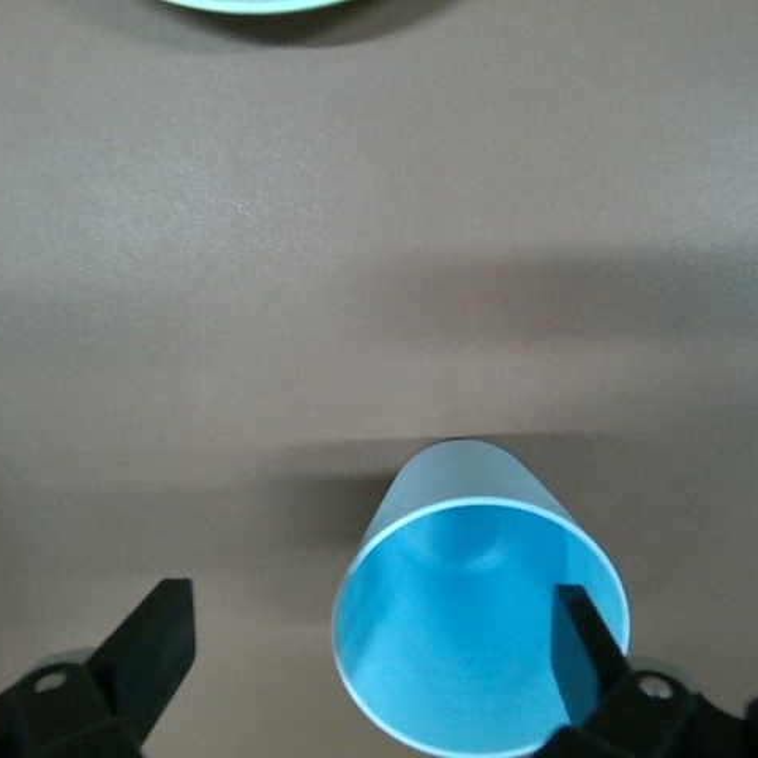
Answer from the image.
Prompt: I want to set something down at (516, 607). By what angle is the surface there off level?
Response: 82°

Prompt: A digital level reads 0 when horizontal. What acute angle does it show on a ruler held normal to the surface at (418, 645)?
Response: 5°

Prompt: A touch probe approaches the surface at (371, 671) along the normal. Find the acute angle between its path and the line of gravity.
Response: 89°

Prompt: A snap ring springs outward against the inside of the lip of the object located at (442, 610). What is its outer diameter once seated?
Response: 7.3 cm

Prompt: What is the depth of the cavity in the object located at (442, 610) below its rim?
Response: 8.0 cm

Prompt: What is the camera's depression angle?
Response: 77°

